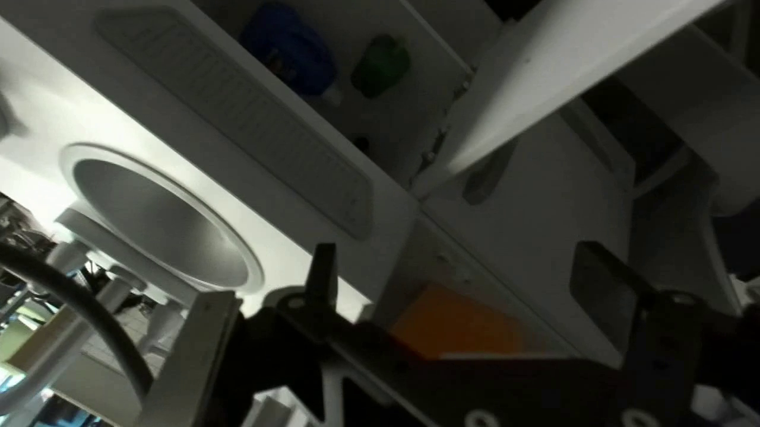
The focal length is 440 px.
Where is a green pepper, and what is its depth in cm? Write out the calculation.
Pixel: (382, 65)
Opposite edges: (361, 92), (402, 38)
Apparent size = sqrt((402 - 361)**2 + (92 - 38)**2) = 68 px
Physical size ~ 6.6 cm
Depth = focal length * physical size / apparent size = 440 * 6.6 / 68 = 42.7 cm
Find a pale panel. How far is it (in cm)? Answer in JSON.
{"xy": [564, 65], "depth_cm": 24.0}
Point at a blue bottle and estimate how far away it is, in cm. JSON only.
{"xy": [291, 50], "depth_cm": 44.4}
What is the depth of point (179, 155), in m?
0.217
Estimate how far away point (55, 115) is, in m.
0.243
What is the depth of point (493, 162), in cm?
36.6
